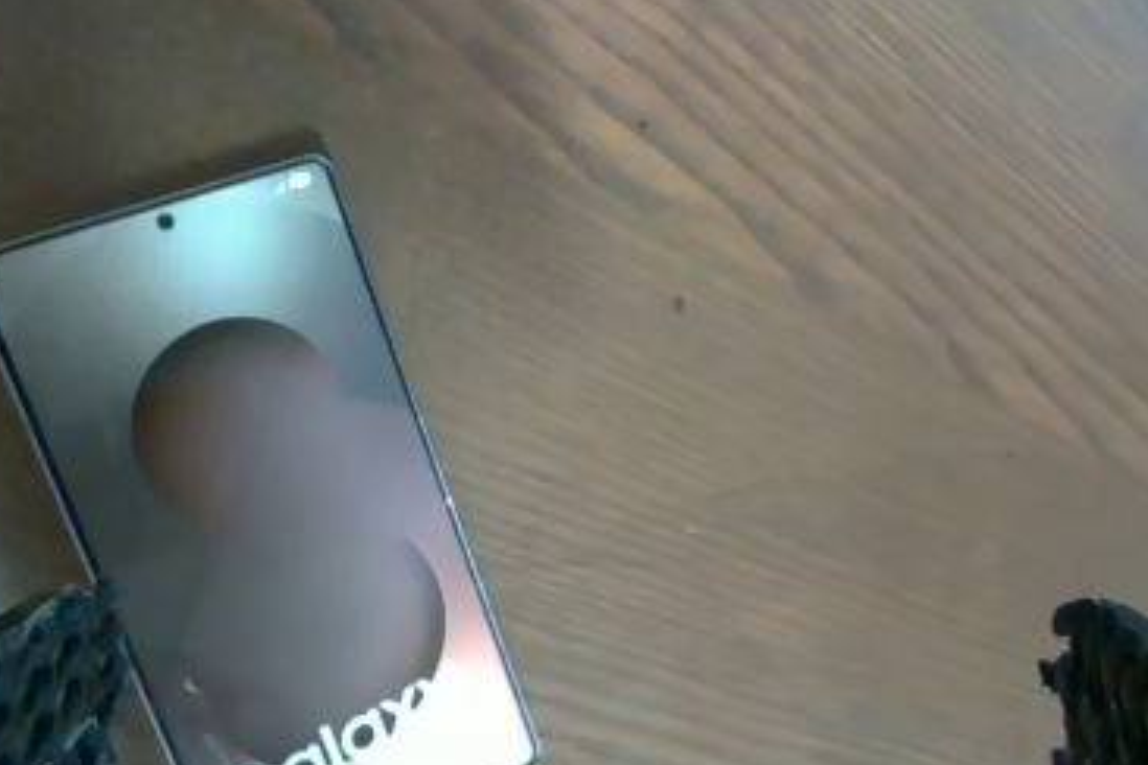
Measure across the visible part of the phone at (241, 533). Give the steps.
Real span ≈ 7.4 cm
Edges: (111, 582), (438, 462)
Span in pixels = √((438 − 111)² + (582 − 462)²) = 348 px
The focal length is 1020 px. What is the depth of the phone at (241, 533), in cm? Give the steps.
Depth = focal length × real span / span in pixels = 1020 × 7.4 / 348 = 21.7 cm
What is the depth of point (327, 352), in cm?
23.3
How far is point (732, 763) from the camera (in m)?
0.31
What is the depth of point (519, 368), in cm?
27.3
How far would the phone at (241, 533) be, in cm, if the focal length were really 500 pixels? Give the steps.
Depth = focal length × real span / span in pixels = 500 × 7.4 / 348 = 10.6 cm
